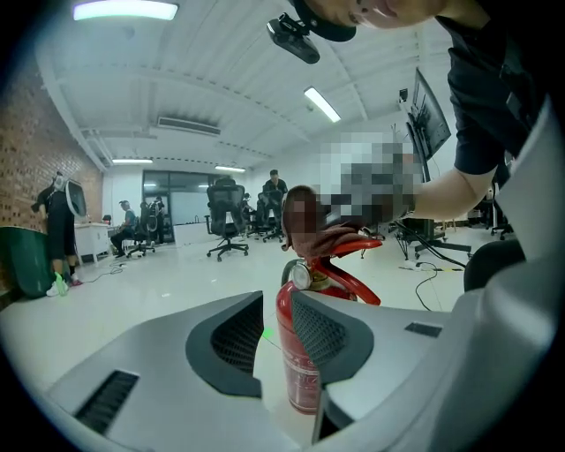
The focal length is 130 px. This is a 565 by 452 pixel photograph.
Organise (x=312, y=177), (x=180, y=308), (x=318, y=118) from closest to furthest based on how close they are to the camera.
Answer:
1. (x=180, y=308)
2. (x=318, y=118)
3. (x=312, y=177)

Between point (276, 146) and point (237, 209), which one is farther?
point (276, 146)

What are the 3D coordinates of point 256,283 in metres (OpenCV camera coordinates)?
(-0.174, 0.507, 0.995)

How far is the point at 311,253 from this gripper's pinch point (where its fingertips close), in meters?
0.063

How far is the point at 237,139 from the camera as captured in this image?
3.496m

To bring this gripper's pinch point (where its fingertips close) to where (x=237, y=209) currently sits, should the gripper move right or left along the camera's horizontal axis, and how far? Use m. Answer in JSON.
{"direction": "left", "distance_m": 0.584}

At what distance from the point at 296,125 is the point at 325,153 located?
44.01 inches

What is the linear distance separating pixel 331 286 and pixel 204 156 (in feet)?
17.504

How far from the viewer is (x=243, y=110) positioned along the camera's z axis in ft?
7.971

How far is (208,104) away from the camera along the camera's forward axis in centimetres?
201.5

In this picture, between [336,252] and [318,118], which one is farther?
[318,118]

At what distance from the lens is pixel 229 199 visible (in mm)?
1721

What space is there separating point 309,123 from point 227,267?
3.823m

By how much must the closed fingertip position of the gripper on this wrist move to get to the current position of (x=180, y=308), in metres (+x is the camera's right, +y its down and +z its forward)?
(-0.626, 0.505, 0.525)

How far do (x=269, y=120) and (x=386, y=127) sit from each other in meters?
2.874

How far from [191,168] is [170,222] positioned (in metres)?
2.158

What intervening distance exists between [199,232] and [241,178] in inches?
131.50

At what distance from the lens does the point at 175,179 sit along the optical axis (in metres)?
4.033

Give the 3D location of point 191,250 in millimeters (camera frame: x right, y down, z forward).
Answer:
(-1831, 628, 2471)

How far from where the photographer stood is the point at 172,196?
12.995 feet

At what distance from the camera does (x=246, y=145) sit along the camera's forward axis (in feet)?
12.954

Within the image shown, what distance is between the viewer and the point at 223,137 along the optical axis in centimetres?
329.6

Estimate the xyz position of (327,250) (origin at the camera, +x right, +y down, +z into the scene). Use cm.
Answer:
(5.8, 3.5, 15.1)

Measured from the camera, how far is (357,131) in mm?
2748

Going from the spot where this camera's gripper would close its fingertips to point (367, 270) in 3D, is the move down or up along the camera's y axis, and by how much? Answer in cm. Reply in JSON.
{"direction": "down", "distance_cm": 36.7}

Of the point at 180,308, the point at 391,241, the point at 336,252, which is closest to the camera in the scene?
the point at 336,252

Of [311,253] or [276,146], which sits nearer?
[311,253]
